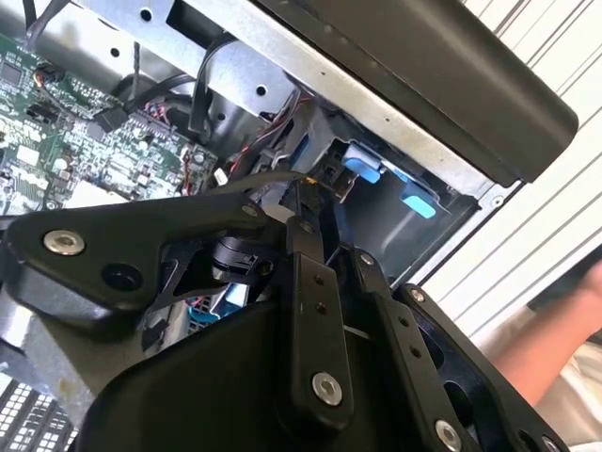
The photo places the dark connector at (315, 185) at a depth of 15.1 centimetres.
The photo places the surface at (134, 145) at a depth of 27.8 centimetres.
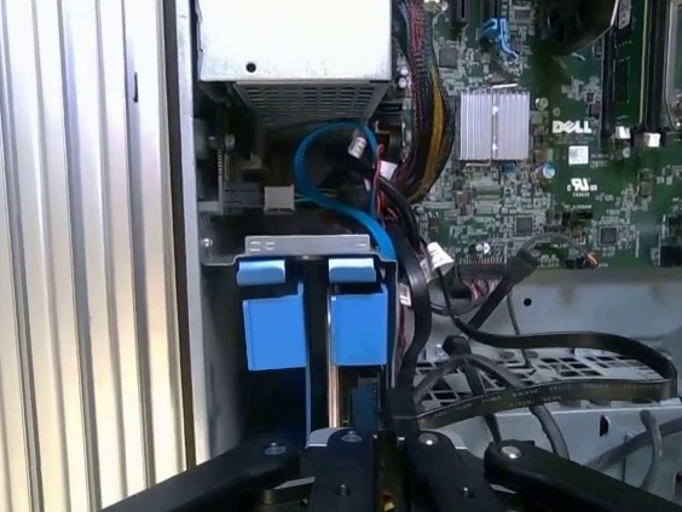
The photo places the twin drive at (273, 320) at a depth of 17.0 centimetres.
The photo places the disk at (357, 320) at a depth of 17.2 centimetres.
